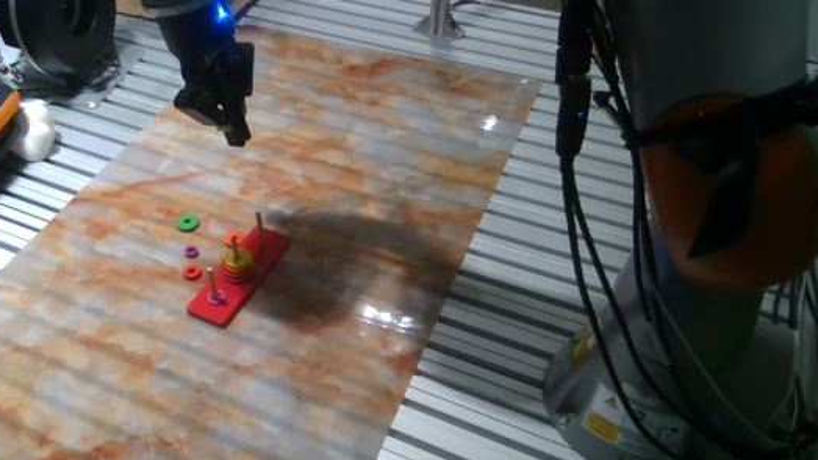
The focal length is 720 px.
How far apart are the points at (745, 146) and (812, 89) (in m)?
0.048
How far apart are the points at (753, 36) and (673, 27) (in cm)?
4.5
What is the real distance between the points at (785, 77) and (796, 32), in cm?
2.7
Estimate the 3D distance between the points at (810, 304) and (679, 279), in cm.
8.2
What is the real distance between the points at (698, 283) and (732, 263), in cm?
3.0
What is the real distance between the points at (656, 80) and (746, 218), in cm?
10.8
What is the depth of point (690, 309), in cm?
53.6
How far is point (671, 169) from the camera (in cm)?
48.8
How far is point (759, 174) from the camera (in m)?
0.457
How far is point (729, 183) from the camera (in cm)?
46.6
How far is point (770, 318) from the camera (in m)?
0.503
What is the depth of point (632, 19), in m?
0.474
